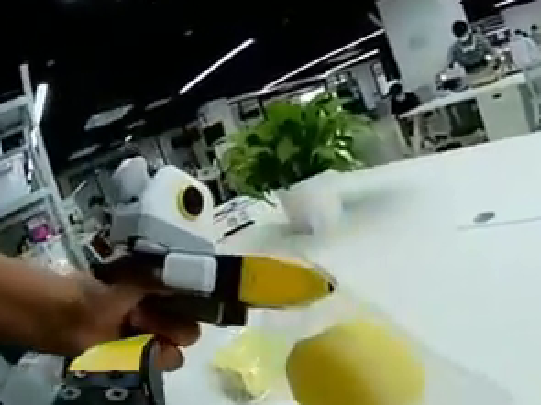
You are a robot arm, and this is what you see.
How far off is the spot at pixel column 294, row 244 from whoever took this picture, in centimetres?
90.9
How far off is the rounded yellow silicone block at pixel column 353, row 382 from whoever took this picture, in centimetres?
17.8
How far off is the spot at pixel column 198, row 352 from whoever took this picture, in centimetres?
58.2
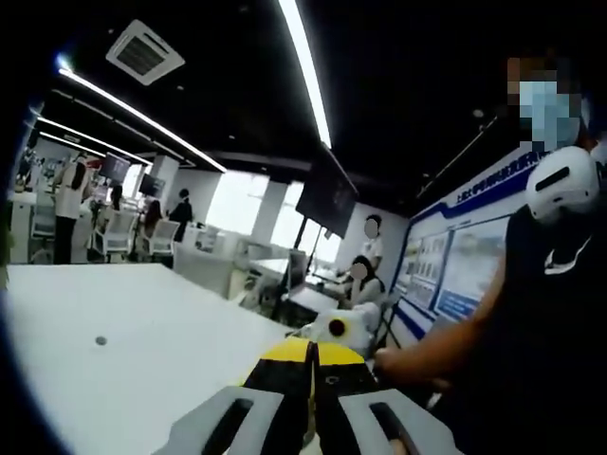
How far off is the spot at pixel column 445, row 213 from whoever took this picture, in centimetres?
255.6
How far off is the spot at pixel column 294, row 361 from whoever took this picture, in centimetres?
7.6
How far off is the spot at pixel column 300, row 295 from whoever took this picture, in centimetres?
107.7
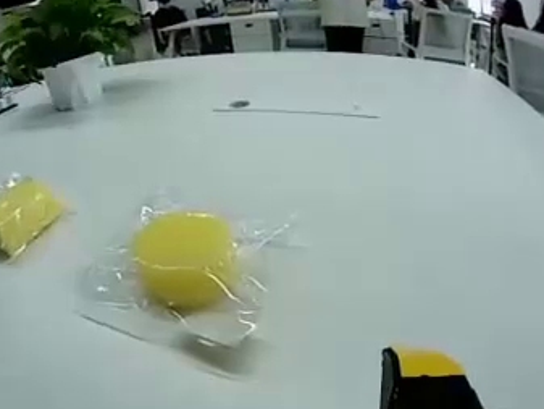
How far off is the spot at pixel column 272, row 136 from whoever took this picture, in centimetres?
49.0
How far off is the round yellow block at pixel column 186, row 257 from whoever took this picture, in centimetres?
23.1
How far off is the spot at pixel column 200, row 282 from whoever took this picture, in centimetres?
22.7
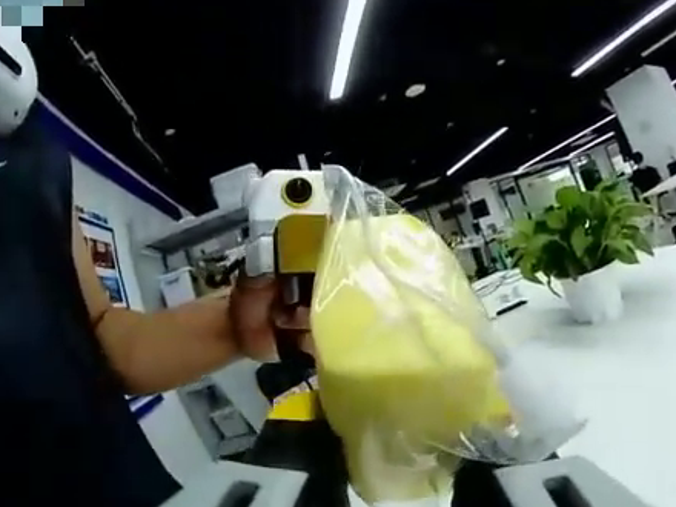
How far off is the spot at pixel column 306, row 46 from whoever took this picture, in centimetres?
229.9
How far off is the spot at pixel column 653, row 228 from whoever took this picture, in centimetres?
246.8
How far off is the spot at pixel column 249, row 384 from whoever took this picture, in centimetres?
138.7
